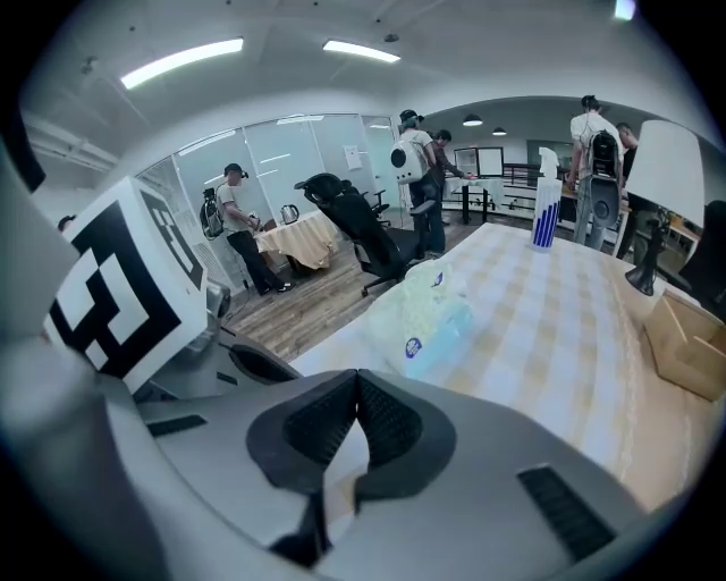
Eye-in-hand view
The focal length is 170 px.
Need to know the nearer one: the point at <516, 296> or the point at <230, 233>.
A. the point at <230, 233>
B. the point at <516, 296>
B
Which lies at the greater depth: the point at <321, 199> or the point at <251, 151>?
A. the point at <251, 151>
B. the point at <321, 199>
A
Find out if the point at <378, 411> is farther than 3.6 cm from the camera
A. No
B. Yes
B
